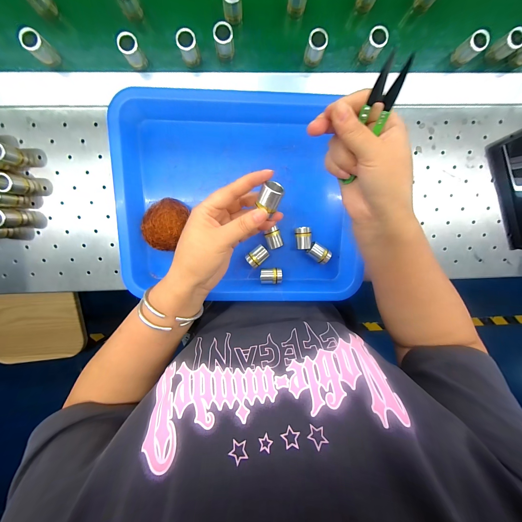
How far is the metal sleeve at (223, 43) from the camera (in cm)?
27.5
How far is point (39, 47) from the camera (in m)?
0.257
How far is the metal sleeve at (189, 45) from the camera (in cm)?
27.3
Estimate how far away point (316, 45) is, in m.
0.267
